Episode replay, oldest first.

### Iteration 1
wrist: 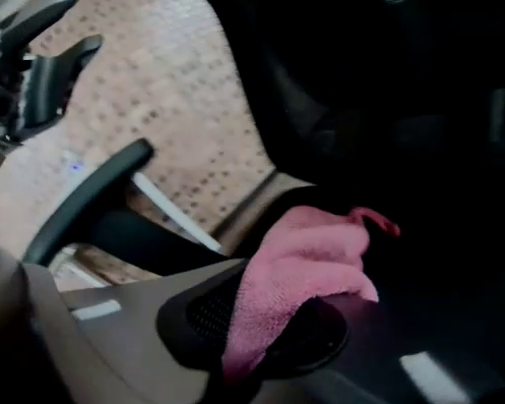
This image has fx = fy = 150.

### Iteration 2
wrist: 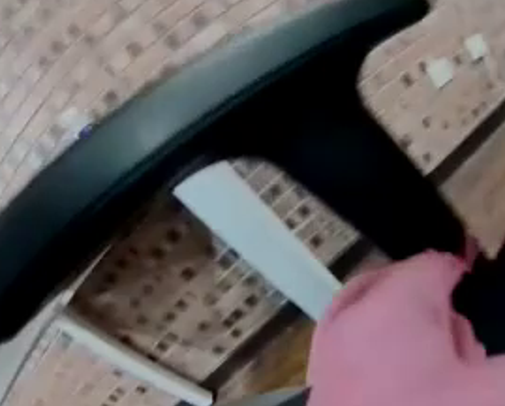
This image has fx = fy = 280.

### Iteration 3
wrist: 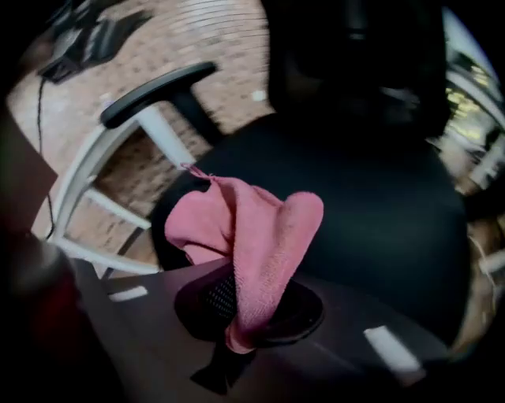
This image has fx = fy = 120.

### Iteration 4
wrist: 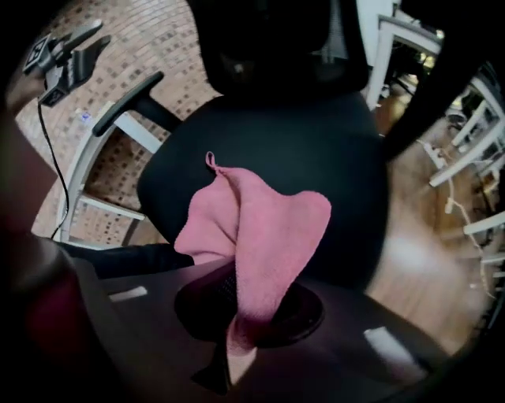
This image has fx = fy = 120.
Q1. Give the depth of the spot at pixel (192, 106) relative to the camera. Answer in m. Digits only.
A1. 0.843

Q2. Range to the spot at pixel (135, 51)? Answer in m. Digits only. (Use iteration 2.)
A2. 0.795

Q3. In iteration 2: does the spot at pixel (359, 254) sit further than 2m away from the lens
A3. No.

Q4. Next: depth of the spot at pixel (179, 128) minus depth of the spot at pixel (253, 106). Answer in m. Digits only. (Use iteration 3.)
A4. -0.239

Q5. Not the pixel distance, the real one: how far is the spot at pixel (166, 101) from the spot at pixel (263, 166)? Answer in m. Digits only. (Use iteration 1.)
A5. 0.771

